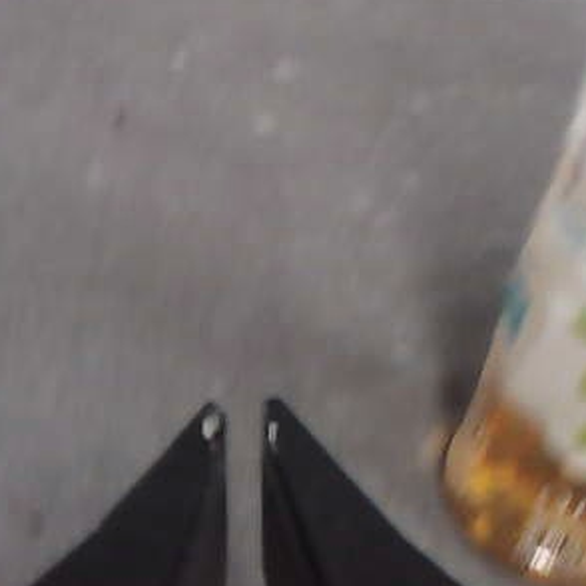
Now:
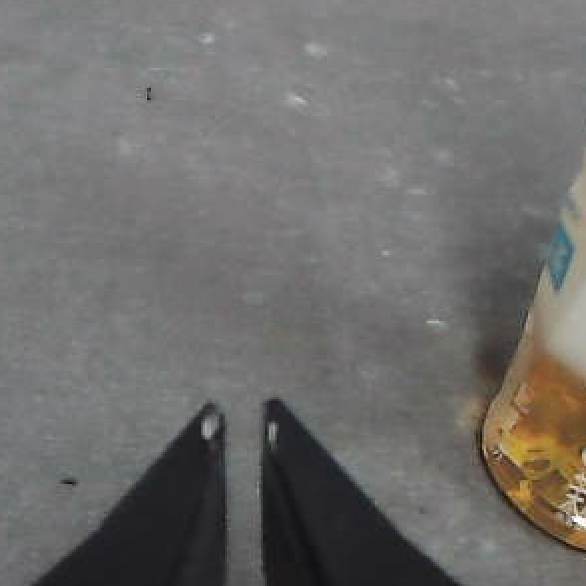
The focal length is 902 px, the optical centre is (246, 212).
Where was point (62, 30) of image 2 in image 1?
[34, 52]
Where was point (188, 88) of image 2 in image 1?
[159, 112]
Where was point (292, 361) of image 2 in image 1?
[260, 397]
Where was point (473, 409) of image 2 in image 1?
[436, 440]
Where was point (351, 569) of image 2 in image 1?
on the gripper
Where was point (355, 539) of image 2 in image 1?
on the gripper
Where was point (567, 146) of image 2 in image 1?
[530, 170]
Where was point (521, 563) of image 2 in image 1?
out of view
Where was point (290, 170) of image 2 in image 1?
[259, 197]
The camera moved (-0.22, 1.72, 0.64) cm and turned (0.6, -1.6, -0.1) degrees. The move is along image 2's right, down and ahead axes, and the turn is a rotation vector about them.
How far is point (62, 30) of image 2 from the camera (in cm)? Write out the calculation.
Same point in image 1: (34, 52)
Lens distortion: small
With the camera's turn undone = (34, 52) rotated by (-0.6, 1.6, 0.1) degrees = (61, 62)
Parallax in y = 62 − 30 = 32 px
Pixels from centre = 62 − 212 = -150 px
Depth = (focal length × move down − pixels from centre × move ahead) ÷ parallax = (902 × 1.72 − (-150) × 0.64) ÷ 32 = (1551.44 − (-96)) ÷ 32 = 1647.44 ÷ 32 = 51.5 cm
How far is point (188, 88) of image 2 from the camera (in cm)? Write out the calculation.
Same point in image 1: (159, 112)
Lens distortion: small
With the camera's turn undone = (159, 112) rotated by (-0.6, 1.6, 0.1) degrees = (185, 122)
Parallax in y = 122 − 88 = 34 px
Pixels from centre = 122 − 212 = -90 px
Depth = (focal length × move down − pixels from centre × move ahead) ÷ parallax = (902 × 1.72 − (-90) × 0.64) ÷ 34 = (1551.44 − (-57.6)) ÷ 34 = 1609.04 ÷ 34 = 47.3 cm
